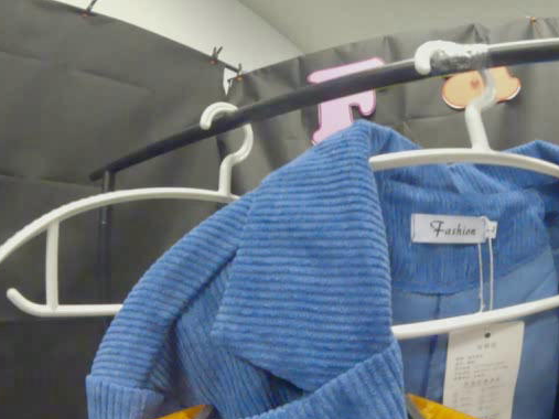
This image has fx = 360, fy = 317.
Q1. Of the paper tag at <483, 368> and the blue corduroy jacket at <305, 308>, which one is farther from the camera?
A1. paper tag

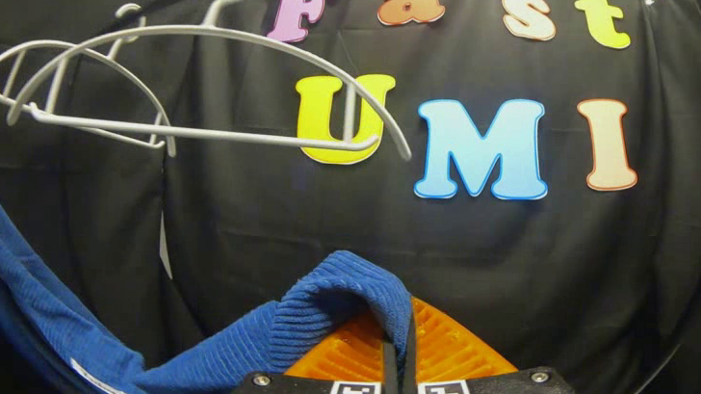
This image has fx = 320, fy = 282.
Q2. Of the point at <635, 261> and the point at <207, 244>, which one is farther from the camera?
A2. point at <207, 244>

